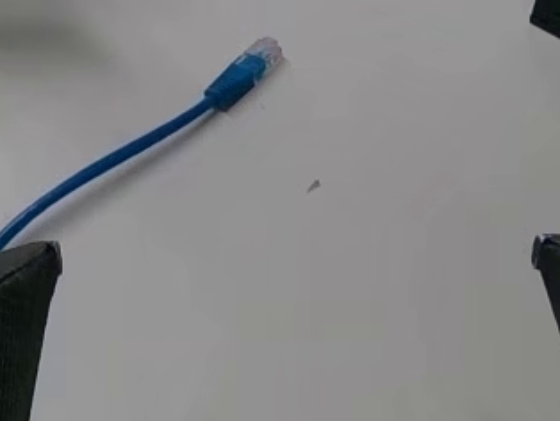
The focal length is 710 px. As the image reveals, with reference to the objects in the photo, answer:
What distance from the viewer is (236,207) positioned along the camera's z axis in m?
0.249

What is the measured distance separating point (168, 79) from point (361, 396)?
0.155 meters

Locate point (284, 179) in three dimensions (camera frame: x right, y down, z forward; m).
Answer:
(0.001, -0.011, 0.256)

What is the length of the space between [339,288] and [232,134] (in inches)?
3.05

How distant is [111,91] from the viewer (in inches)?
11.28

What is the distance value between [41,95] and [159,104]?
2.04 inches

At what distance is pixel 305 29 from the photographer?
305 mm

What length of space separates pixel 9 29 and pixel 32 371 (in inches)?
10.37

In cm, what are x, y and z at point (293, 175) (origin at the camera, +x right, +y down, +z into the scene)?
(0.5, -1.3, 25.7)

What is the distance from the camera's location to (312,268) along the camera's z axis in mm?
233

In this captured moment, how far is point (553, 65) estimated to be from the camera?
29.6 centimetres

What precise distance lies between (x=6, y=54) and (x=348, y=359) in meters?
0.205

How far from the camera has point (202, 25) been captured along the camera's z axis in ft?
1.013

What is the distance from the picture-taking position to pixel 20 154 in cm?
27.0

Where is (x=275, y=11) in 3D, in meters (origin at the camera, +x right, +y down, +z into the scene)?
(-0.002, -0.089, 0.313)

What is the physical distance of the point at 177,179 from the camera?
25.8 centimetres

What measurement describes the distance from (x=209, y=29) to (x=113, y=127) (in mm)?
67

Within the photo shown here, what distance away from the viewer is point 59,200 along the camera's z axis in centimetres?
25.3
